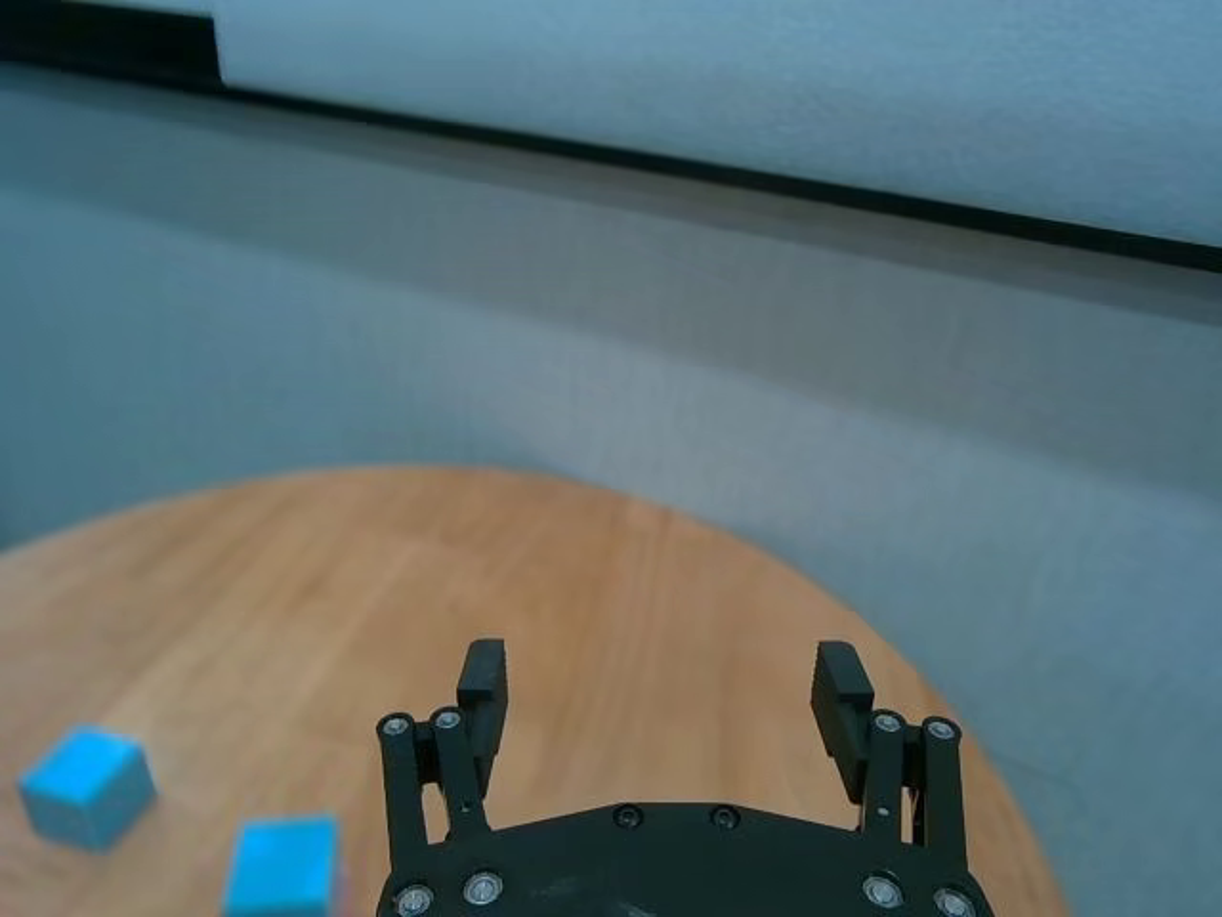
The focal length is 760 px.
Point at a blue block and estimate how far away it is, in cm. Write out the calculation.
Location: (90, 788)
Edge pixels: (51, 752), (127, 827)
Size in the image = √((127 − 51)² + (827 − 752)²) = 107 px
Actual size ≈ 4.2 cm
Distance = focal length × actual size ÷ size in the image = 760 × 4.2 ÷ 107 = 29.8 cm
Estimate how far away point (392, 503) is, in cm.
53.5
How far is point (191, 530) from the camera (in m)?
0.48
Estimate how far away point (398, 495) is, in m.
0.55
